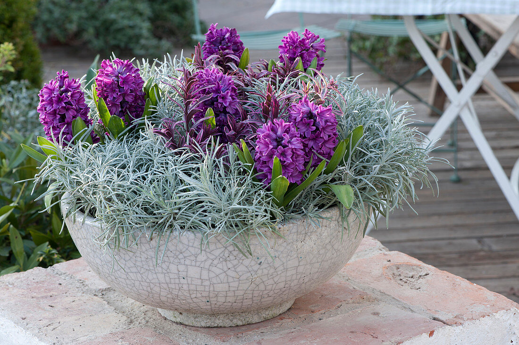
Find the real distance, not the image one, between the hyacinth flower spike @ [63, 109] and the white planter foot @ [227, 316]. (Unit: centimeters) ~36.2 cm.
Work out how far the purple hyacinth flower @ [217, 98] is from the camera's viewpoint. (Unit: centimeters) ~103.4 cm.
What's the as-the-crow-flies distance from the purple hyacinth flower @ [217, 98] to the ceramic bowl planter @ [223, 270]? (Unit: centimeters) ~22.2 cm.
